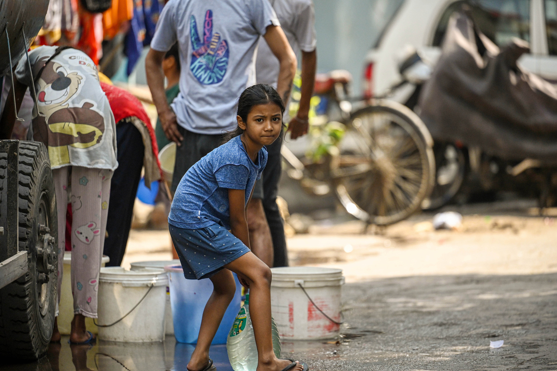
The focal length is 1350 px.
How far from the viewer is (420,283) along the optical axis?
31.9 feet

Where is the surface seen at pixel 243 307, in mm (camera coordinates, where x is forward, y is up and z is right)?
(5457, -493, -141)

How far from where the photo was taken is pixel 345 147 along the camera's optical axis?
17859 mm

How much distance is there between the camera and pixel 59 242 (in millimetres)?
6496

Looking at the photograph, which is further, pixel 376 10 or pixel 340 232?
pixel 376 10

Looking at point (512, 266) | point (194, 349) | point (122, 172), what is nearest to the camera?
point (194, 349)

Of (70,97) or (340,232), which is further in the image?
(340,232)

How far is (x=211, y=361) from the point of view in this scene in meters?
5.59

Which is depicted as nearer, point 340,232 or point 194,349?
point 194,349

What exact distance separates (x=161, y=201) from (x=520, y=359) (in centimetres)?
850

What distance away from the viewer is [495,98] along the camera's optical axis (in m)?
15.4

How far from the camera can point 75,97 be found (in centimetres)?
646

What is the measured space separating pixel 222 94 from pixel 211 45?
11.0 inches

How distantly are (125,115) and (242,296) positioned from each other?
4.12 ft

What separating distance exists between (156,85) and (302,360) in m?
2.28

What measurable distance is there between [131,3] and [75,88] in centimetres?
684

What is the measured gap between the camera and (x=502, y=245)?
1270cm

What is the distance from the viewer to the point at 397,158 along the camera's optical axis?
15.1 metres

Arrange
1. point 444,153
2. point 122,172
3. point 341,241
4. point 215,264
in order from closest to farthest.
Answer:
point 215,264 < point 122,172 < point 341,241 < point 444,153

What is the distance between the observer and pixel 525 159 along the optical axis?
15.4 meters

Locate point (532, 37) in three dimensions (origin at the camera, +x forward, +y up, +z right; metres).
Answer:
(16.98, 1.86, 3.18)

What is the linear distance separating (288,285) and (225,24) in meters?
1.46

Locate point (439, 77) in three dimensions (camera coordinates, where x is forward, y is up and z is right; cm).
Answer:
(1567, 126, 187)
